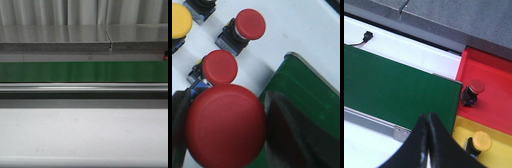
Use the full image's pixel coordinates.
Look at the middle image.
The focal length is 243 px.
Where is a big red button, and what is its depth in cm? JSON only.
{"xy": [225, 126], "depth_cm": 10.5}
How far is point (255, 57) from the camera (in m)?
0.354
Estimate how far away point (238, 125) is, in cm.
10.7
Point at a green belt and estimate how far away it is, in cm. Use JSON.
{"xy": [317, 108], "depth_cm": 28.2}
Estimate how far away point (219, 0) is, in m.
0.360
